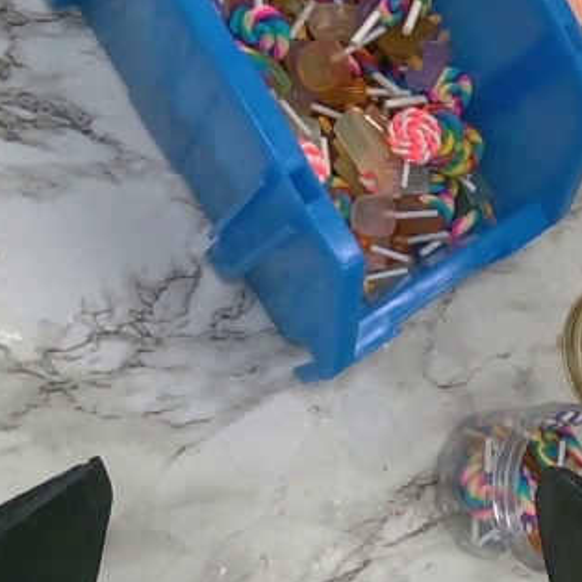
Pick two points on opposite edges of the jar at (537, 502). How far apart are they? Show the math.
Physical size ≈ 7.7 cm
Edges: (533, 567), (543, 406)
Apparent size = √((543 - 533)² + (567 - 406)²) = 161 px
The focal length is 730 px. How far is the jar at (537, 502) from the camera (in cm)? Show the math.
Depth = focal length × physical size / apparent size = 730 × 7.7 / 161 = 34.9 cm
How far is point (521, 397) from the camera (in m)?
0.405
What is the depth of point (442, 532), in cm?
37.7
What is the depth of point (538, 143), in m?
0.328
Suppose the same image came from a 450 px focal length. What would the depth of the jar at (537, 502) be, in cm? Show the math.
Depth = focal length × physical size / apparent size = 450 × 7.7 / 161 = 21.5 cm
